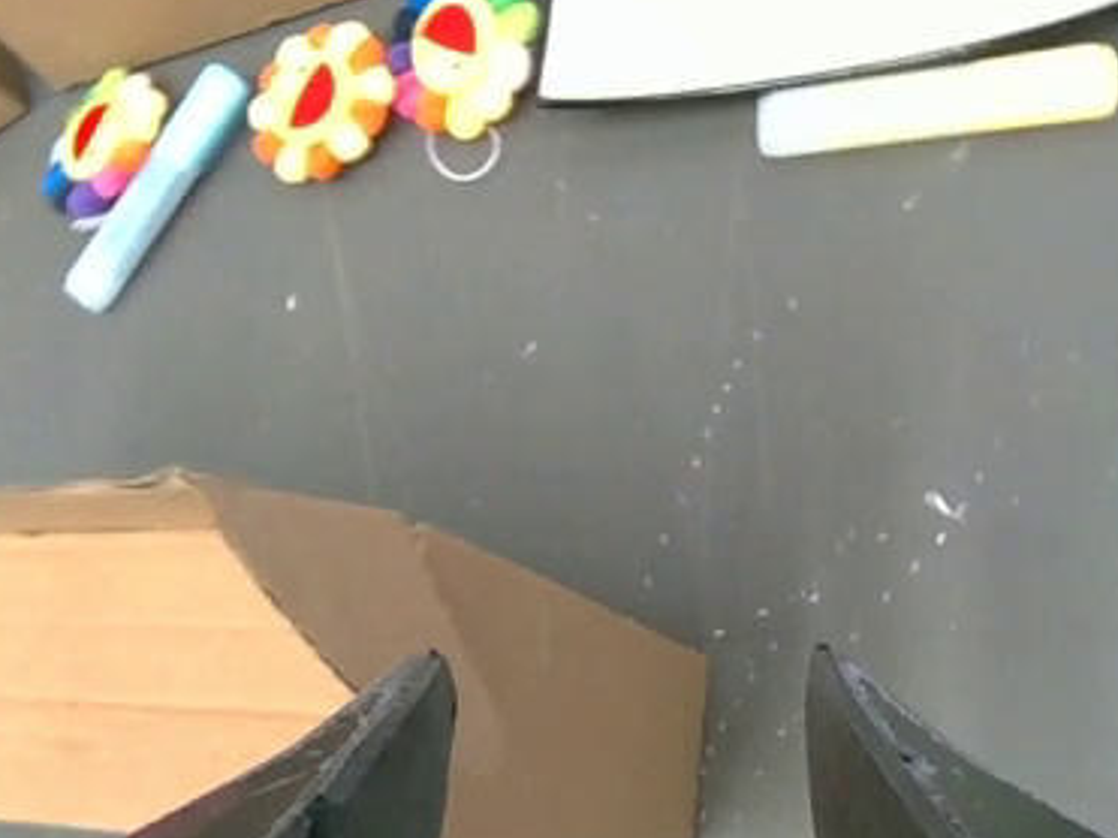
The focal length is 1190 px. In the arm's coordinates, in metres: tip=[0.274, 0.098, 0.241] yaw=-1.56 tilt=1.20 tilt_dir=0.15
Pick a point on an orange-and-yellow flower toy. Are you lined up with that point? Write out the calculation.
Orange-and-yellow flower toy: at (317, 116)
Where the gripper would land, going straight down: (900, 797)
Error right in the image ≈ -0.211 m
Error up in the image ≈ 0.269 m
Image right, in the arm's axes = (cos(yaw), sin(yaw)) = (cos(-1.56), sin(-1.56)) = (0.011, -1.000)
Image up, in the arm's axes = (-sin(yaw), cos(yaw)) = (1.000, 0.011)
Move = error right · image right + error up · image up = -0.211 · (0.011, -1.000) + 0.269 · (1.000, 0.011) = (0.267, 0.214) m
New position = tip + move = (0.274, 0.098) + (0.267, 0.214) = (0.541, 0.312) m
Length of the move = √(0.267² + 0.214²) = 0.342 m
Lined up (within 0.02 m)? 0.342 ≥ 0.02, so no
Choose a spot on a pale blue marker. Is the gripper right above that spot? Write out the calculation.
Pale blue marker: at (206, 119)
Where the gripper would land, going straight down: (900, 797)
Error right in the image ≈ -0.268 m
Error up in the image ≈ 0.283 m
Image right, in the arm's axes = (cos(yaw), sin(yaw)) = (cos(-1.56), sin(-1.56)) = (0.011, -1.000)
Image up, in the arm's axes = (-sin(yaw), cos(yaw)) = (1.000, 0.011)
Move = error right · image right + error up · image up = -0.268 · (0.011, -1.000) + 0.283 · (1.000, 0.011) = (0.280, 0.271) m
New position = tip + move = (0.274, 0.098) + (0.280, 0.271) = (0.554, 0.369) m
Length of the move = √(0.280² + 0.271²) = 0.390 m
Lined up (within 0.02 m)? 0.390 ≥ 0.02, so no
